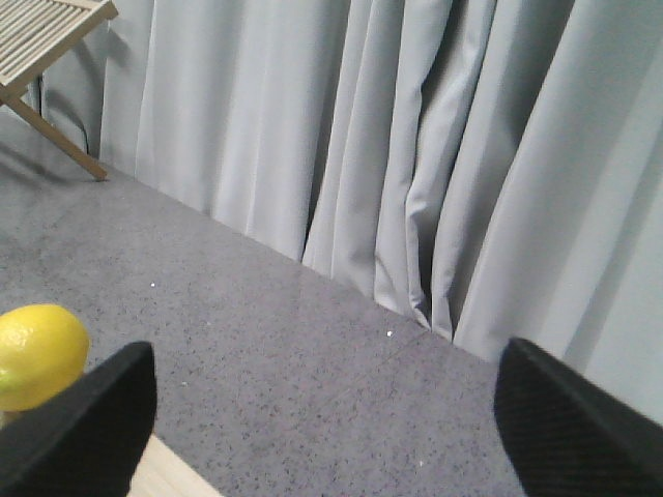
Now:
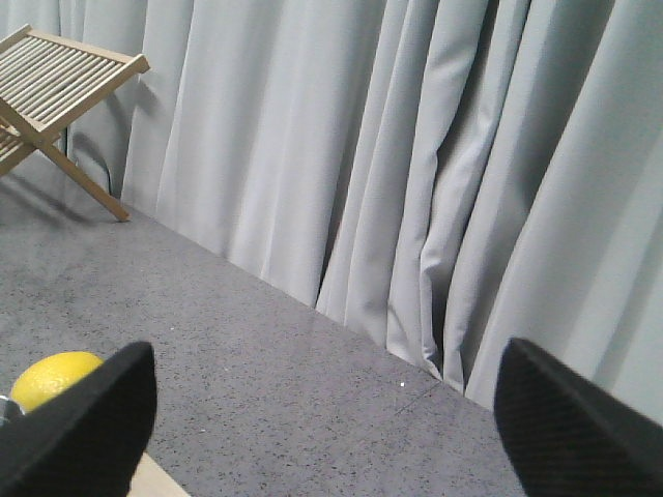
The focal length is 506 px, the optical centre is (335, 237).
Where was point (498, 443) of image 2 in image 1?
[488, 386]
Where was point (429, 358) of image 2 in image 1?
[417, 307]
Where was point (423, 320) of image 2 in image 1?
[410, 267]
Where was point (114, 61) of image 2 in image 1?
[80, 8]
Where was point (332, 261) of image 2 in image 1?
[317, 212]
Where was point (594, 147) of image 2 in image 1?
[586, 74]
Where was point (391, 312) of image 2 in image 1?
[378, 261]
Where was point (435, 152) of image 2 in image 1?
[419, 87]
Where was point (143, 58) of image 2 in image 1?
[110, 3]
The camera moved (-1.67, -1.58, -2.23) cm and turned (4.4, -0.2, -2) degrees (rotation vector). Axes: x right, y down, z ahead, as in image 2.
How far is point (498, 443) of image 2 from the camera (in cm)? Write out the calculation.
Same point in image 1: (488, 386)
Lens distortion: small
With the camera's turn undone = (488, 386) rotated by (-4.4, 0.2, 2) degrees = (488, 435)
Shift in x = 488 − 498 = -10 px
Pixels from centre = 488 − 335 = 153 px
Depth = (focal length × move right − pixels from centre × move ahead) / shift = (506 × (-1.67) − 153 × (-2.23)) / (-10) = (-845.02 − (-341.19)) / (-10) = -503.83 / (-10) = 50.4 cm
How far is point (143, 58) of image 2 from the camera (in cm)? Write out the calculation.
Same point in image 1: (110, 3)
Lens distortion: small
With the camera's turn undone = (110, 3) rotated by (-4.4, 0.2, 2) degrees = (127, 42)
Shift in x = 127 − 143 = -16 px
Pixels from centre = 127 − 335 = -208 px
Depth = (focal length × move right − pixels from centre × move ahead) / shift = (506 × (-1.67) − (-208) × (-2.23)) / (-16) = (-845.02 − 463.84) / (-16) = -1308.86 / (-16) = 81.8 cm
